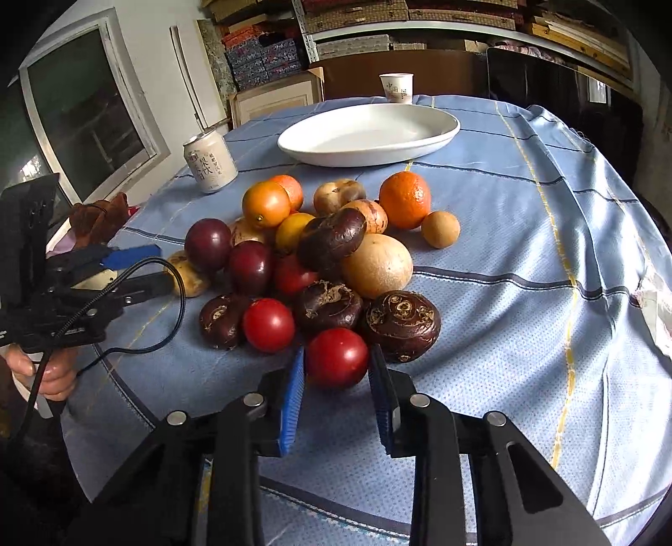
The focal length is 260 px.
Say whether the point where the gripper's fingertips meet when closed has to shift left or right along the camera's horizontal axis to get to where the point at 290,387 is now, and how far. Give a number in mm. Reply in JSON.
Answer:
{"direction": "left", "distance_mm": 18}

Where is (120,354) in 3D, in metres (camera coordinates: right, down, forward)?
(-0.192, 0.060, 0.163)

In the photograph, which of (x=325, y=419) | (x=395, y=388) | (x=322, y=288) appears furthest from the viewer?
(x=322, y=288)

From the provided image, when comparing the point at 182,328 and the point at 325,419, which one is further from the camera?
the point at 182,328

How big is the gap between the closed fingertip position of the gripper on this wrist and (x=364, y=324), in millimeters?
22

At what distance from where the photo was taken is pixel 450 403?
0.345 ft

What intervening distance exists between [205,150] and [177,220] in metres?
0.109

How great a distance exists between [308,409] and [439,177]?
0.817 ft

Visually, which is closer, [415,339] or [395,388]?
[395,388]

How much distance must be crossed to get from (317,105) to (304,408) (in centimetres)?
73.9

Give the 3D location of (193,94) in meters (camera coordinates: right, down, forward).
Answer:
(-0.871, -1.163, 1.055)

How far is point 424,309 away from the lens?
0.134 meters

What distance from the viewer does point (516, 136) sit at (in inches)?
11.95

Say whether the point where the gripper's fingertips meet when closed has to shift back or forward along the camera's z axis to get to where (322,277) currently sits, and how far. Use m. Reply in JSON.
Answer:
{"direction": "forward", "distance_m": 0.030}

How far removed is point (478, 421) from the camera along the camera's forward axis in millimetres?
68

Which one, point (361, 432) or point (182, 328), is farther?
point (182, 328)

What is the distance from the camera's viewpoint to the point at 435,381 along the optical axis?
11.3 centimetres

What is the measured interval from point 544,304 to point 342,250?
0.135 m

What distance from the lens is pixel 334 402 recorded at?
0.119 meters

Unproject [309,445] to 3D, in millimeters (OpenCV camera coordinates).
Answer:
(-13, 74, 104)

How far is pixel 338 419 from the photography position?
0.366 feet

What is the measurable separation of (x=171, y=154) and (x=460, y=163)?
59.40 inches

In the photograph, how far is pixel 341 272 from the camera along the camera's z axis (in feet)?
0.517

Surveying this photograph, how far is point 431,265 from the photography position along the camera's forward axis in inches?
6.83

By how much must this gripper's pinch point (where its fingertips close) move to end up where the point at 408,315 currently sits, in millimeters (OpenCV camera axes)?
(36, -21, 4)

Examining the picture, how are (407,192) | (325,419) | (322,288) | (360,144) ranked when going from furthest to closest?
(360,144) → (407,192) → (322,288) → (325,419)

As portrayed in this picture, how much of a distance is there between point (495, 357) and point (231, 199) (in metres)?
0.331
